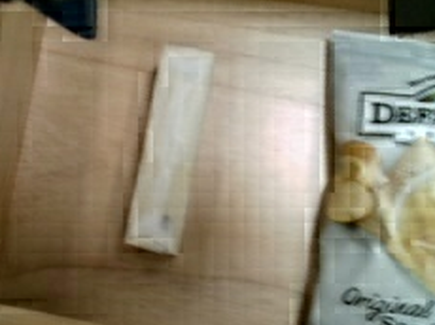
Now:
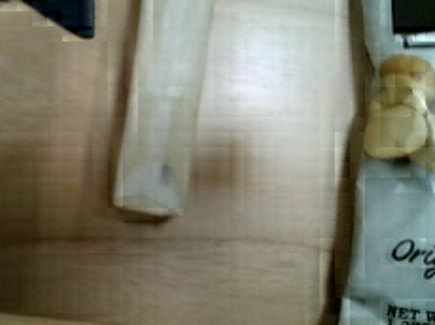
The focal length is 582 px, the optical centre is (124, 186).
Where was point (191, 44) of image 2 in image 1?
[192, 125]
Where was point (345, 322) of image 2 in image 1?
out of view
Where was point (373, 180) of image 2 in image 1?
[330, 238]
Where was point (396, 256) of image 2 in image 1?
[344, 300]
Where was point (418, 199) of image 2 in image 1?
[364, 256]
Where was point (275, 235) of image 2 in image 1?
[255, 276]
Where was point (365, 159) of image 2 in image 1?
[327, 221]
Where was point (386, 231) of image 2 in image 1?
[338, 280]
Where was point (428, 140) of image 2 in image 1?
[373, 209]
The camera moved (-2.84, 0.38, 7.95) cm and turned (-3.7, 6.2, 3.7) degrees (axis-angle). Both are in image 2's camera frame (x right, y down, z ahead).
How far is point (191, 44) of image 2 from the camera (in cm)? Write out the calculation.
In image 1: (192, 125)
Lens distortion: small
With the camera's turn undone = (192, 125) rotated by (3.7, -6.2, -3.7) degrees = (124, 85)
Parallax in x = 124 - 191 = -67 px
Pixels from centre = 124 - 124 = 0 px
Depth = (focal length * move right - pixels from centre * move ahead) / parallax = (582 * (-2.84) - 0 * 7.95) / (-67) = (-1652.88 - 0) / (-67) = -1652.88 / (-67) = 24.7 cm
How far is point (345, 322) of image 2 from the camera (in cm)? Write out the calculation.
In image 1: out of view, so can't triangulate
Depth by eye ≈ 25.6 cm
